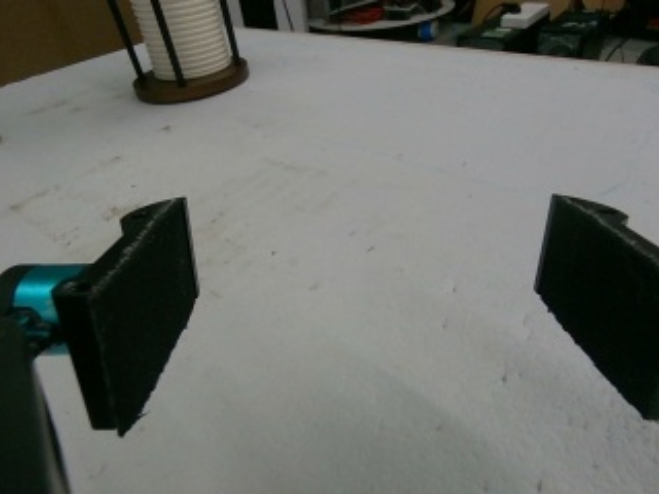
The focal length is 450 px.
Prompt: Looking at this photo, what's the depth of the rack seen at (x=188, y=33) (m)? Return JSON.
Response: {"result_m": 0.376}

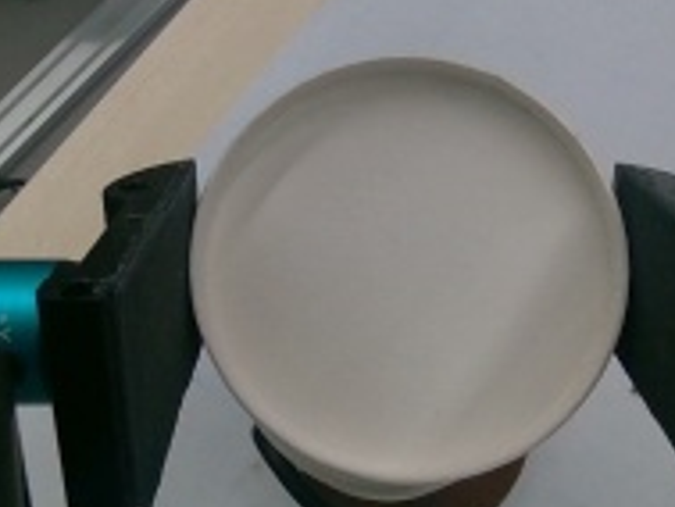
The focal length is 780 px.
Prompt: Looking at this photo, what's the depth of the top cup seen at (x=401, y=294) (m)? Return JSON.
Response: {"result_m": 0.083}

